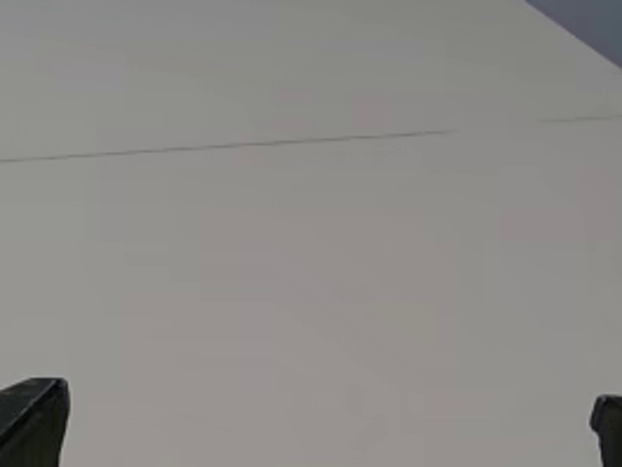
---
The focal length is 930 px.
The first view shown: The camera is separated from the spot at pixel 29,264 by 30.1 cm.
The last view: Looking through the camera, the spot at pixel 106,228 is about 32.1 cm away.
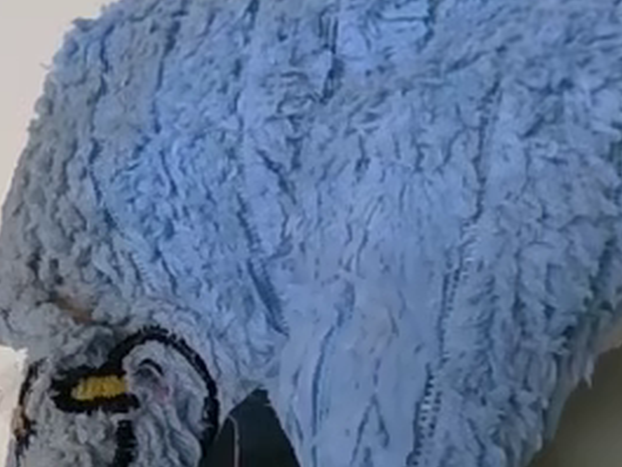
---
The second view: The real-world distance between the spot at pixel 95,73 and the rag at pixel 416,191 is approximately 4.6 cm.
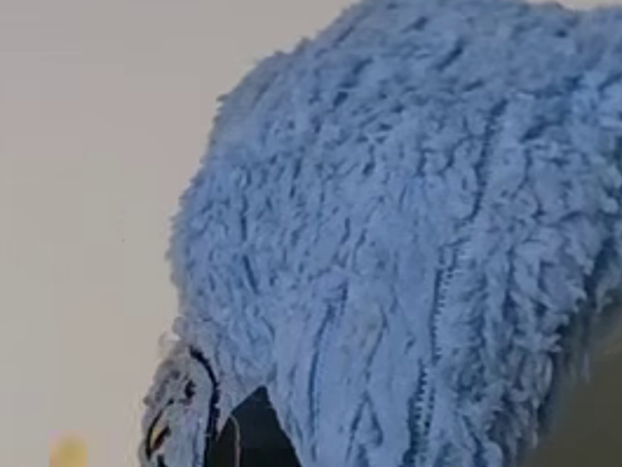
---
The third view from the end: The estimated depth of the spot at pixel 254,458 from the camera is 21.9 cm.
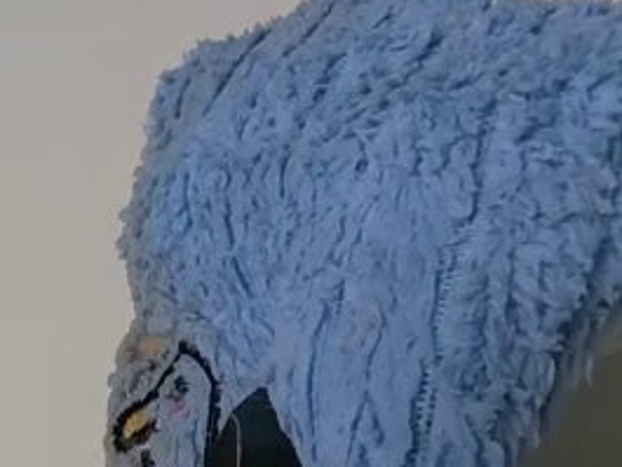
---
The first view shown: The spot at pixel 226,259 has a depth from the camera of 30.0 cm.
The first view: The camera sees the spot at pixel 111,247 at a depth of 31.0 cm.
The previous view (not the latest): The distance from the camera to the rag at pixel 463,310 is 8.8 cm.
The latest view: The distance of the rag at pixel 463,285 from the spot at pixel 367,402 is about 1.5 cm.
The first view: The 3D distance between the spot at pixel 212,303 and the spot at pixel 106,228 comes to 6.4 cm.
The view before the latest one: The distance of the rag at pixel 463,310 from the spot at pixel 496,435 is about 1.2 cm.
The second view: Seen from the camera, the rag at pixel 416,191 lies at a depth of 9.6 cm.
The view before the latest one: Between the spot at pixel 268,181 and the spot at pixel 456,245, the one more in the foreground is the spot at pixel 456,245.
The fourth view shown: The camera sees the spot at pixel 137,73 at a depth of 27.8 cm.
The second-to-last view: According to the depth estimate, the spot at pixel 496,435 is 8.6 cm from the camera.
